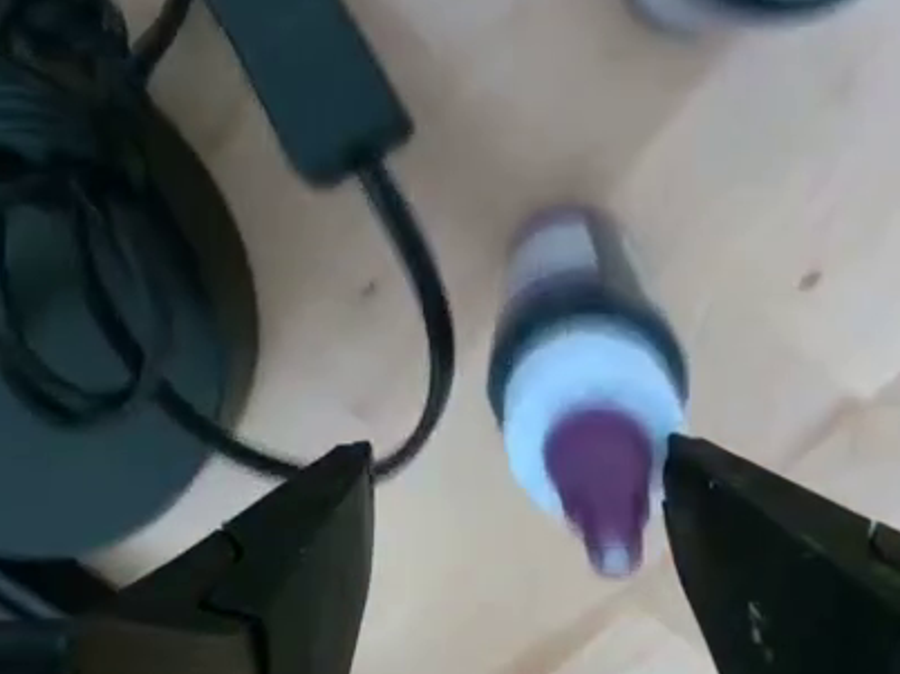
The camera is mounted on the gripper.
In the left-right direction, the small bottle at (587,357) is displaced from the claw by 0.4 in to the right.
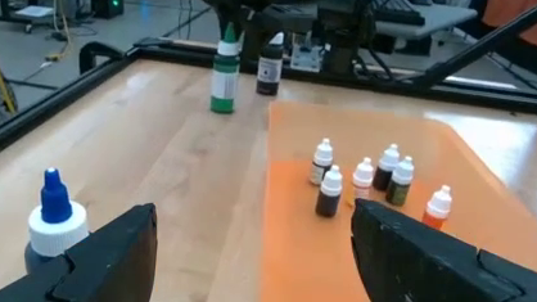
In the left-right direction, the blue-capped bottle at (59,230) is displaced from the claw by 3.2 in to the left.
